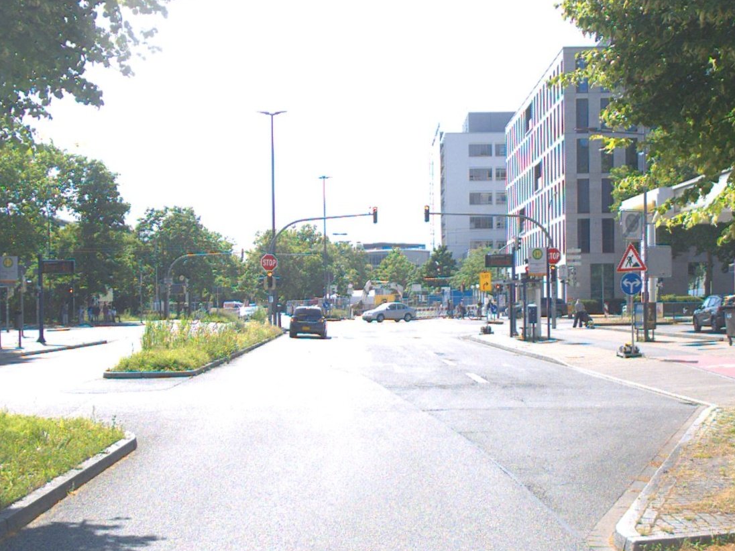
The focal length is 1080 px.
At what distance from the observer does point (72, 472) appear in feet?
29.8

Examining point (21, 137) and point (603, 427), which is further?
point (603, 427)

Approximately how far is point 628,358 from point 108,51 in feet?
75.0

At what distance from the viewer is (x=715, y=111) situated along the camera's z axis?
9.80 m

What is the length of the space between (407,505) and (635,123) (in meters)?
3.92

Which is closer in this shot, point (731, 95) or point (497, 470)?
point (731, 95)

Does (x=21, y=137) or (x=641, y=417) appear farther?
(x=641, y=417)

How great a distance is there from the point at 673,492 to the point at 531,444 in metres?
3.96

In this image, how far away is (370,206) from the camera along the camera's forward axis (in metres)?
59.7

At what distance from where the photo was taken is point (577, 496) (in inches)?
339

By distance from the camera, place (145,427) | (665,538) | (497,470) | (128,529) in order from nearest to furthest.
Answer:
1. (665,538)
2. (128,529)
3. (497,470)
4. (145,427)

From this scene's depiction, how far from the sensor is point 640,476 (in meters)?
9.72

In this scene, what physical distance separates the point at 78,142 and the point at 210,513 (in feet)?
13.4

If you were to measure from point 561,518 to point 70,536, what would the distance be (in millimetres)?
3416

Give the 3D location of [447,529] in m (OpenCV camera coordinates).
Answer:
(0.55, 1.65, 7.33)

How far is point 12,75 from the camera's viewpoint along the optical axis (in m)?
8.76

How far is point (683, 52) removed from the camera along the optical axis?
926cm

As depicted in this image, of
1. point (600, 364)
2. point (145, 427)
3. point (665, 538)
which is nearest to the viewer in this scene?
point (665, 538)

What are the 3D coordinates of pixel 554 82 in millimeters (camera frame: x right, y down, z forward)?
(1915, -1875, 11113)

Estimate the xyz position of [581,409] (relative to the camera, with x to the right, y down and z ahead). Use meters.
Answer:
(3.22, 1.92, 16.26)

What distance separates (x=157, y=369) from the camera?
2282cm

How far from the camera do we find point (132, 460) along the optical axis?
10617 millimetres

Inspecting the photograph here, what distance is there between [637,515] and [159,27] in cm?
501
